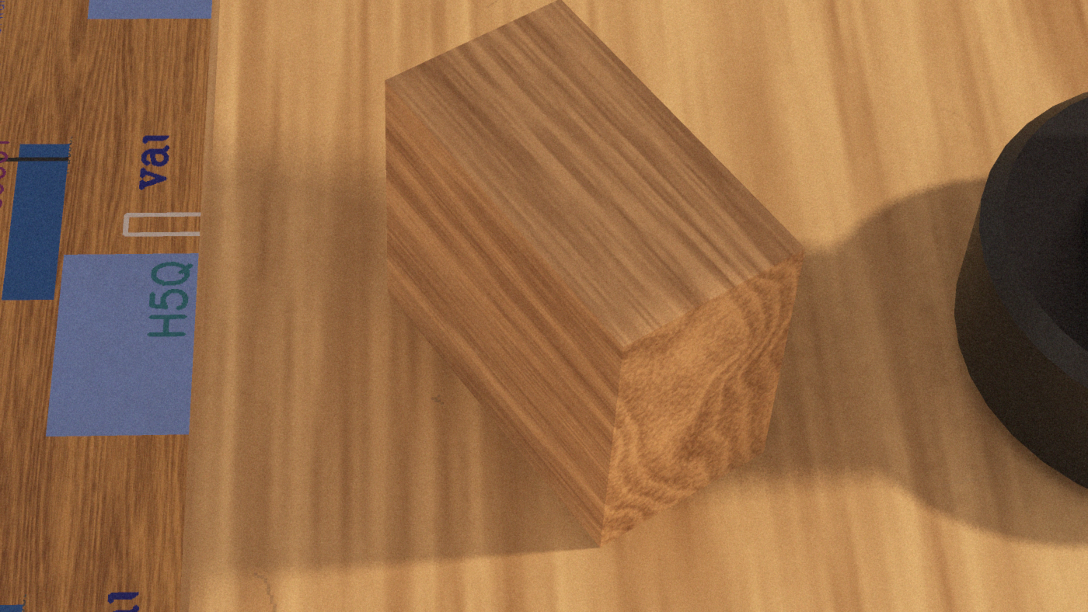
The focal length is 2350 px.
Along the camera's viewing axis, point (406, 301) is 0.48 m out.
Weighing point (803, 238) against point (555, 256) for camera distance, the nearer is point (555, 256).
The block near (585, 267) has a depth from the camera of 0.41 m.
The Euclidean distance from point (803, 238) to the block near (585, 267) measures 0.10 m.
